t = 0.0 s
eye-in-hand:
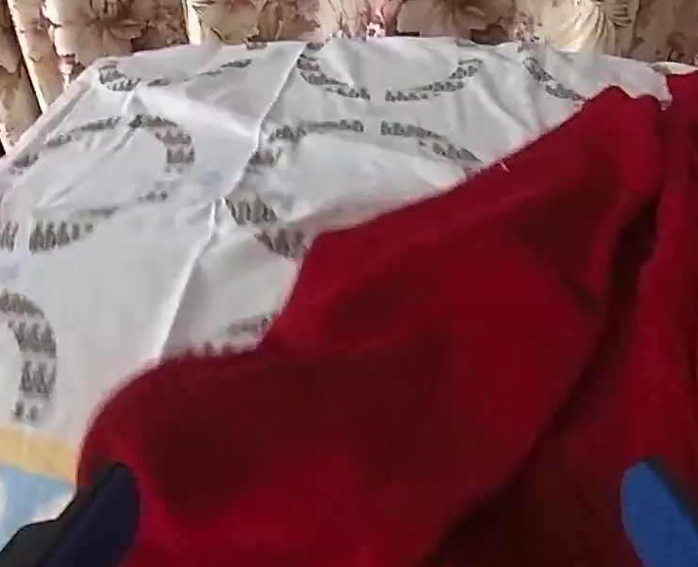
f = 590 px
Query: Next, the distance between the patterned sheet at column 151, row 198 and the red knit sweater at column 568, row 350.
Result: approximately 10.5 in
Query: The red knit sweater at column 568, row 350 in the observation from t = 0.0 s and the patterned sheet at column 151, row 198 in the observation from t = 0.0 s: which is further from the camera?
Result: the patterned sheet
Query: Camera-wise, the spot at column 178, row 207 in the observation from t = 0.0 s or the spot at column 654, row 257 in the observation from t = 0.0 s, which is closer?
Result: the spot at column 654, row 257 in the observation from t = 0.0 s
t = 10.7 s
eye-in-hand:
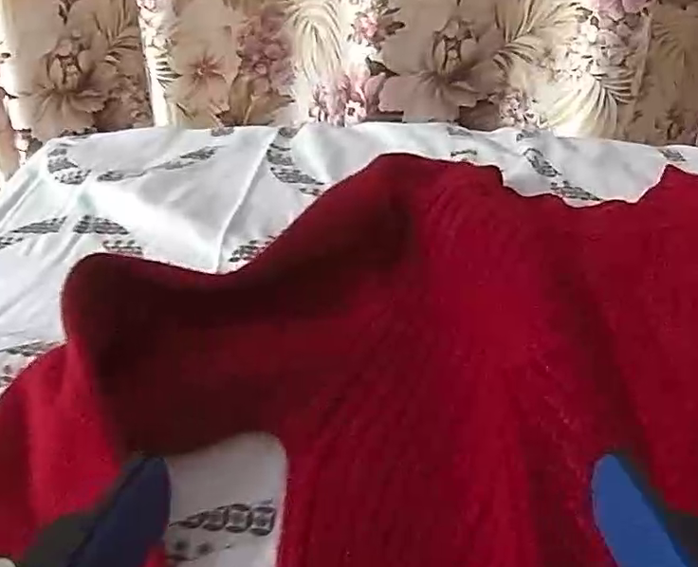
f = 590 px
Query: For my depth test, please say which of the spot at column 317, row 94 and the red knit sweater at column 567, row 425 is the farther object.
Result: the spot at column 317, row 94
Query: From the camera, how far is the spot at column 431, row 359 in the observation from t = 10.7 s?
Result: approximately 9.9 in
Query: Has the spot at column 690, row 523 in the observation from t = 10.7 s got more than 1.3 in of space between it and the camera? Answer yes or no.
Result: yes
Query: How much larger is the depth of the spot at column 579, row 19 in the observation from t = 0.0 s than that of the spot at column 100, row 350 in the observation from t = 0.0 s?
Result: approximately 12.2 in
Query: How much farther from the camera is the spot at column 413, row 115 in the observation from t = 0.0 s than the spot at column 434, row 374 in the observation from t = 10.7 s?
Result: 6.9 in
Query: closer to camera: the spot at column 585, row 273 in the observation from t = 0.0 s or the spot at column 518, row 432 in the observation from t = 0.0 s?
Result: the spot at column 518, row 432 in the observation from t = 0.0 s
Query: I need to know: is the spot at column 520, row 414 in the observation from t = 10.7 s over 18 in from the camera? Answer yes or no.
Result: no
